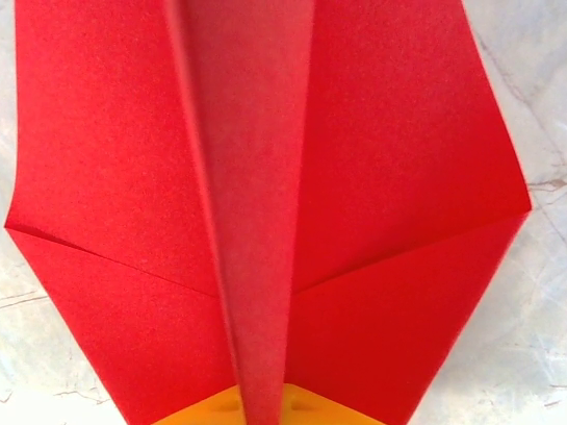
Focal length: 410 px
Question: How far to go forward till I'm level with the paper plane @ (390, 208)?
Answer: 0.5 cm

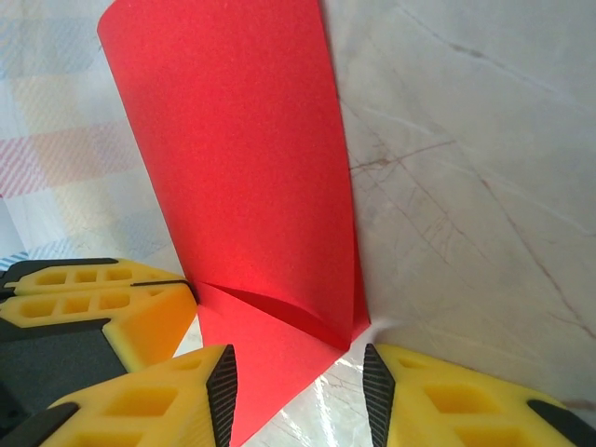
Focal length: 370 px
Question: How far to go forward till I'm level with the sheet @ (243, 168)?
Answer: 3.0 cm

